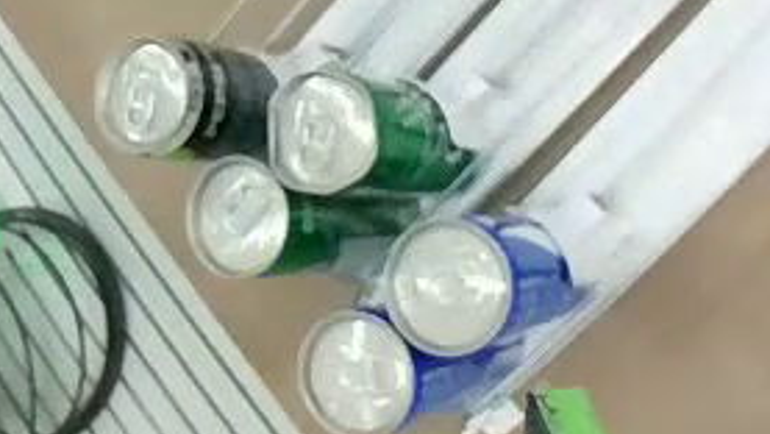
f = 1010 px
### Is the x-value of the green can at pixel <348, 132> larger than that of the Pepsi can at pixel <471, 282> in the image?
No

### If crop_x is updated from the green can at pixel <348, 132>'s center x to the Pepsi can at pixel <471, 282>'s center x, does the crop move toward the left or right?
Right

